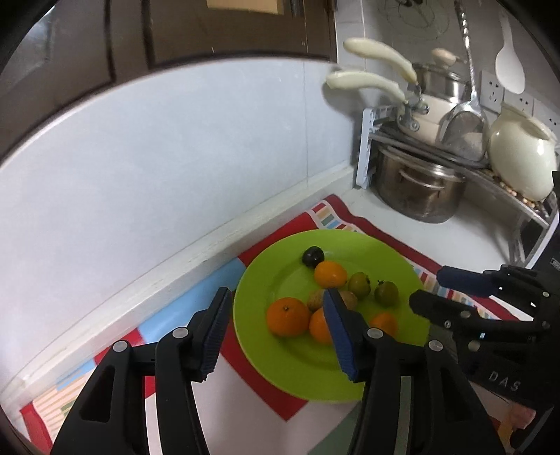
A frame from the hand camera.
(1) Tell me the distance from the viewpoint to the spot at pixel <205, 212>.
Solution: That's 231 millimetres.
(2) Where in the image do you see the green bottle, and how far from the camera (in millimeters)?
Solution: I don't see the green bottle anywhere in the frame.
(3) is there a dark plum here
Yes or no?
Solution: Yes
